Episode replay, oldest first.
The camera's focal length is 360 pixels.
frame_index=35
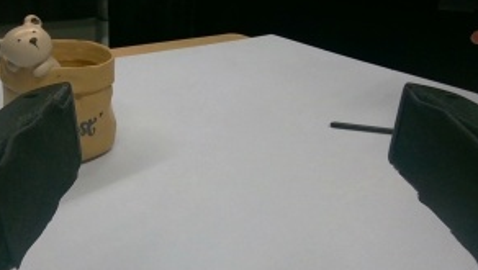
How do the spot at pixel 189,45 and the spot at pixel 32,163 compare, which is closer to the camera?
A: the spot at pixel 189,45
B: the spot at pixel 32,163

B

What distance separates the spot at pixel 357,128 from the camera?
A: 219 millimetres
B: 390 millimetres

B

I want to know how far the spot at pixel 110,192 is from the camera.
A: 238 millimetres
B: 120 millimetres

A

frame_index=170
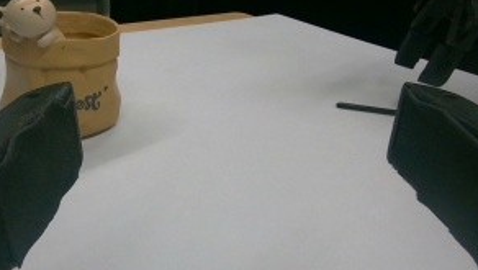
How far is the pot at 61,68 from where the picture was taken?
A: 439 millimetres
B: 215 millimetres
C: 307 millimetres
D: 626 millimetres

B

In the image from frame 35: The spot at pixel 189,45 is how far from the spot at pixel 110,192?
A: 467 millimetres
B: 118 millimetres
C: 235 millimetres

A

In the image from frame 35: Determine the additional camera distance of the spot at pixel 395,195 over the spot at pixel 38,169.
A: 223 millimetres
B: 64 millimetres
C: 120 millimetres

A

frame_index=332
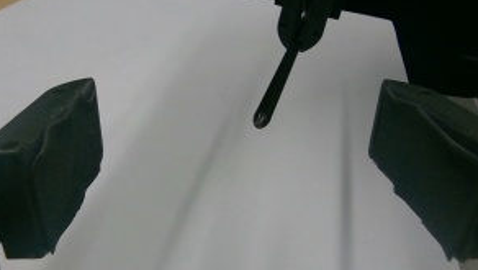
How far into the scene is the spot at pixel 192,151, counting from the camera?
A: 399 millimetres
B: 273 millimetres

B

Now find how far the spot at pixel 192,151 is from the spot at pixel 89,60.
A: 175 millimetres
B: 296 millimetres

A

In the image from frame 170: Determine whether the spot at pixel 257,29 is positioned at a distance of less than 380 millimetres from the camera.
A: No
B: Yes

A

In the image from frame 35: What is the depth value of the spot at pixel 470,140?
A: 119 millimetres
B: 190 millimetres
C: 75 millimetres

C

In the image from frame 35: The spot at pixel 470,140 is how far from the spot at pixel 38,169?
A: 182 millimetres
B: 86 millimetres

B

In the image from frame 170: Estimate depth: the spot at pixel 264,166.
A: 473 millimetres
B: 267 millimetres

B

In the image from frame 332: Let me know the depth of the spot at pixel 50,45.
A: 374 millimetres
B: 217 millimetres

A

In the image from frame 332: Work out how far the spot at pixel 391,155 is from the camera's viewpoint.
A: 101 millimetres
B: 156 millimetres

A

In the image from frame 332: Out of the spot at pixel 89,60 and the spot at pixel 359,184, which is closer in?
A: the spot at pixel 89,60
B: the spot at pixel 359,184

B

